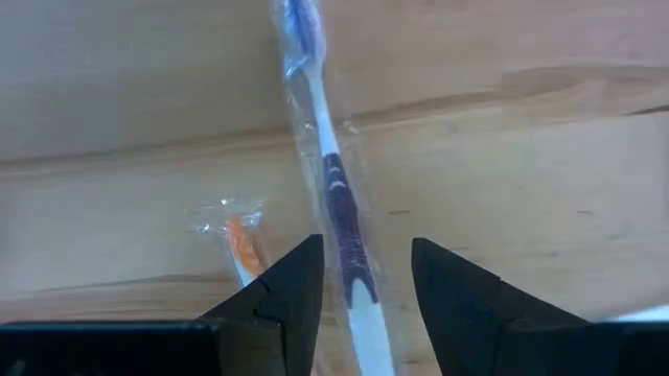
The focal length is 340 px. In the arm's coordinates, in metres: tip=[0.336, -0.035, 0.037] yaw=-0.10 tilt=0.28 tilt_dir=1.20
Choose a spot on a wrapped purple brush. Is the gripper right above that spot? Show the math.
Wrapped purple brush: at (337, 204)
Going straight down, the gripper lands at: (357, 232)
Error right in the picture ≈ -0.008 m
Error up in the picture ≈ 0.012 m
Picture right, in the arm's axes = (cos(yaw), sin(yaw)) = (cos(-0.10), sin(-0.10)) = (0.995, -0.100)
Picture up, in the arm's axes = (-sin(yaw), cos(yaw)) = (0.100, 0.995)
Move = error right · picture right + error up · picture up = -0.008 · (0.995, -0.100) + 0.012 · (0.100, 0.995) = (-0.007, 0.013) m
New position = tip + move = (0.336, -0.035) + (-0.007, 0.013) = (0.329, -0.022) m
Length of the move = √((-0.007)² + 0.013²) = 0.015 m
Lined up (within 0.02 m)? 0.015 < 0.02, so yes
